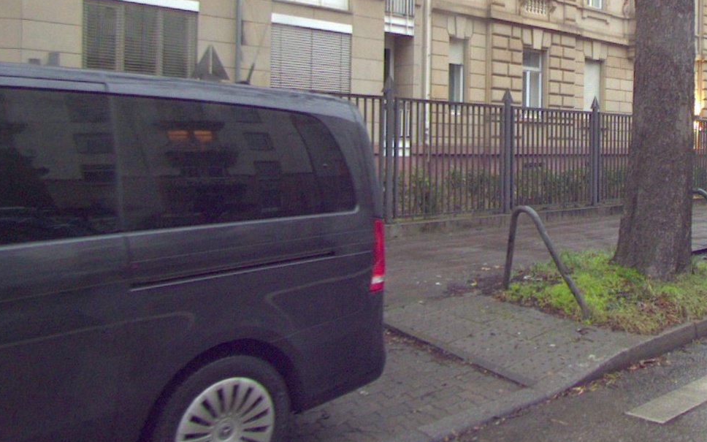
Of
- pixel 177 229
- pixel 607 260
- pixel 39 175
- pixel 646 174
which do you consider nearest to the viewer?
pixel 39 175

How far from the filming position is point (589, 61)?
22.7m

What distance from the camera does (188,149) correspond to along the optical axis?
3176 millimetres

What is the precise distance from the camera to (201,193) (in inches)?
127

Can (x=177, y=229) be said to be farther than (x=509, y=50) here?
No

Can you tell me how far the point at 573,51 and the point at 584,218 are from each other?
1057 centimetres

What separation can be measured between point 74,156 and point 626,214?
573cm

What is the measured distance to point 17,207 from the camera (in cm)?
281

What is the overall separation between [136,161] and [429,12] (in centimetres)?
1629

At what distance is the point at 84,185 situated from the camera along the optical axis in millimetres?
2979

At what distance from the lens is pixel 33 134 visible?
2846mm

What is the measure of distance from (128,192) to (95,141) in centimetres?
23

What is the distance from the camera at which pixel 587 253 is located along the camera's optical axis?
829cm

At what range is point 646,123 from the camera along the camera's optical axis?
6.79 meters

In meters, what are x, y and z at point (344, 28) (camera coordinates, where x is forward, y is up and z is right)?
(16.66, 4.27, -0.19)

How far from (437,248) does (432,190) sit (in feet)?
13.0

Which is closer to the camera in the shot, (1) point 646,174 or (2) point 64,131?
(2) point 64,131

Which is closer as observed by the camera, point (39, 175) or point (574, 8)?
point (39, 175)

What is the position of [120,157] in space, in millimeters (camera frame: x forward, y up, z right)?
(3069, 253, -922)

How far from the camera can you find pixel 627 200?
23.3 feet

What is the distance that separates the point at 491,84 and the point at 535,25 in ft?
8.10

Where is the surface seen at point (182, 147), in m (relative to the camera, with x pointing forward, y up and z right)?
(3.18, 0.30, -0.71)

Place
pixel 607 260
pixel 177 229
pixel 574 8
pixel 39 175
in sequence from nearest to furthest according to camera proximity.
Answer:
pixel 39 175 → pixel 177 229 → pixel 607 260 → pixel 574 8
